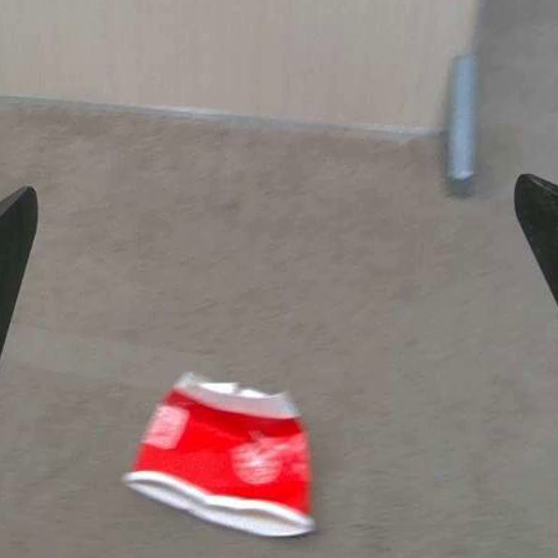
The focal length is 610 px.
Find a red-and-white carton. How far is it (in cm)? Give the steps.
Location: (223, 469)
Edge pixels: (141, 437), (311, 473)
Size in pixels = √((311 - 141)² + (473 - 437)²) = 174 px
True size ≈ 15.9 cm
Depth = focal length × true size / size in pixels = 610 × 15.9 / 174 = 55.7 cm
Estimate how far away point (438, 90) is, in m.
0.955
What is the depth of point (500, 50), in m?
1.212
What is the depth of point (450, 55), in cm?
92.9
